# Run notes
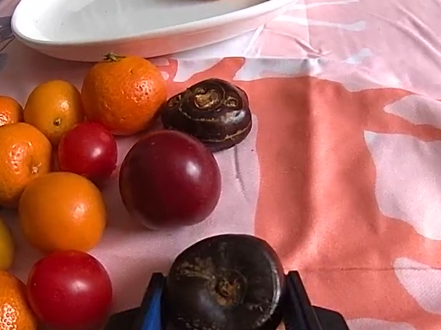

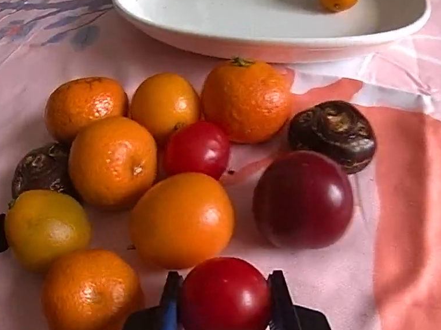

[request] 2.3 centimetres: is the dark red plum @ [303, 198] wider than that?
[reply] yes
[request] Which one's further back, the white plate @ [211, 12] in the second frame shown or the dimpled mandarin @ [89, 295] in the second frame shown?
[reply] the white plate
